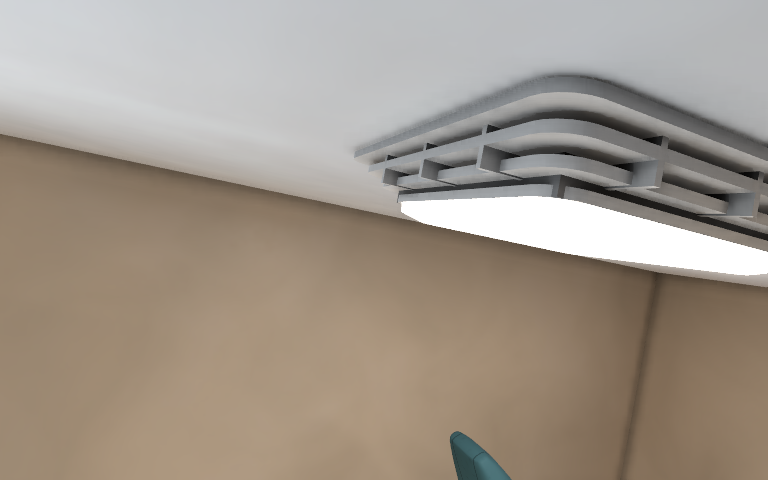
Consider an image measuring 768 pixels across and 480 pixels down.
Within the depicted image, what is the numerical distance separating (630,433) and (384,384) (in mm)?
985

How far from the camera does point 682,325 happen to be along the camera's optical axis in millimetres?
1538

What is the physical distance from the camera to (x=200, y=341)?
43.72 inches

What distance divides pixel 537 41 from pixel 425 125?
0.415 ft

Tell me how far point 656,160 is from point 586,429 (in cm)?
163.1

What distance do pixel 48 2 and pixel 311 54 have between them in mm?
117

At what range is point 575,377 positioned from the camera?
60.76 inches

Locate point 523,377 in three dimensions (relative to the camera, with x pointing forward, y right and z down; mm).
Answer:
(1465, 443, 437)

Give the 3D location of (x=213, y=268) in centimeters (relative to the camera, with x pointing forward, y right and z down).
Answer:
(111.1, -41.1, 6.9)

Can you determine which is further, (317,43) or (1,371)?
(1,371)

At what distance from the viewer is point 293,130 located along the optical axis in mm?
378

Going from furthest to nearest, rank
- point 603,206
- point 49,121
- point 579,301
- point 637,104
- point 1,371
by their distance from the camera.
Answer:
point 579,301
point 1,371
point 49,121
point 603,206
point 637,104

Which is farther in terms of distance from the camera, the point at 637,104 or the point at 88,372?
the point at 88,372

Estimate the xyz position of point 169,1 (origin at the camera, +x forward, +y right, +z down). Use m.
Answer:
(0.180, -0.084, -0.093)

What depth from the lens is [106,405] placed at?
104.6cm

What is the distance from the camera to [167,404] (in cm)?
109.2

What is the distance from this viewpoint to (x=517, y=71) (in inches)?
7.27

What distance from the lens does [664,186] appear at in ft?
0.740

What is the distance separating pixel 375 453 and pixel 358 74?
1270mm

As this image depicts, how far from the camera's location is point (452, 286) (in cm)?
135.2

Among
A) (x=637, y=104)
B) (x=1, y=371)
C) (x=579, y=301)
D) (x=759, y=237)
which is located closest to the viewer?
(x=637, y=104)

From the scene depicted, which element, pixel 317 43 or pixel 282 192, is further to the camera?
pixel 282 192

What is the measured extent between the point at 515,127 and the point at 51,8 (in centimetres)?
21.9
